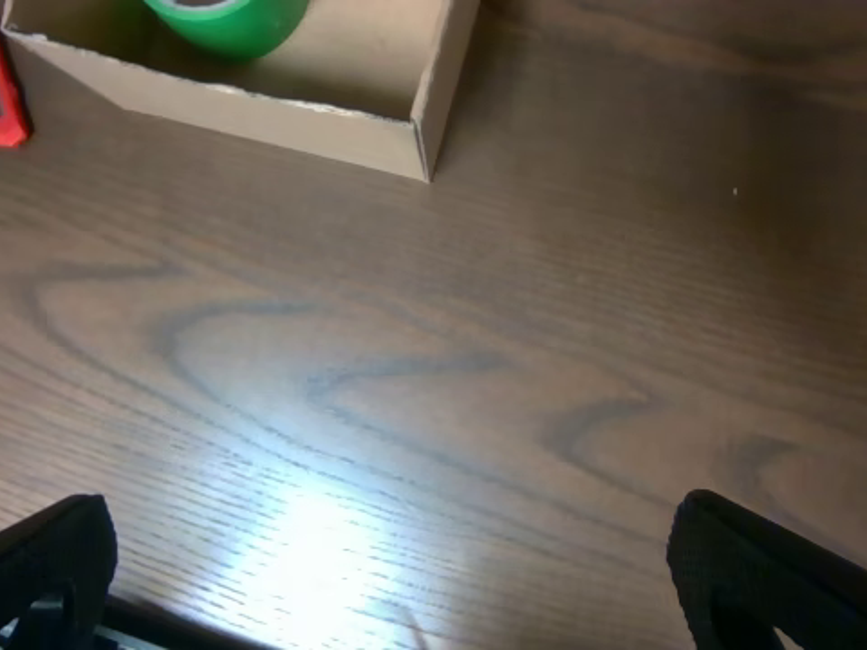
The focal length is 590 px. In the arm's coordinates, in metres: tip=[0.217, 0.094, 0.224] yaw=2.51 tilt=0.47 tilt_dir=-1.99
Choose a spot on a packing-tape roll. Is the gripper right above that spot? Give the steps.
Packing-tape roll: at (235, 33)
Spot straight below the gripper: (435, 400)
Error right in the image ≈ -0.103 m
Error up in the image ≈ 0.193 m
Image right, in the arm's axes = (cos(yaw), sin(yaw)) = (cos(2.51), sin(2.51)) = (-0.807, 0.590)
Image up, in the arm's axes = (-sin(yaw), cos(yaw)) = (-0.590, -0.807)
Move = error right × image right + error up × image up = -0.103 × (-0.807, 0.590) + 0.193 × (-0.590, -0.807) = (-0.031, -0.217) m
New position = tip + move = (0.217, 0.094) + (-0.031, -0.217) = (0.186, -0.123) m
Length of the move = √((-0.031)² + (-0.217)²) = 0.219 m
Lined up (within 0.02 m)? 0.219 ≥ 0.02, so no
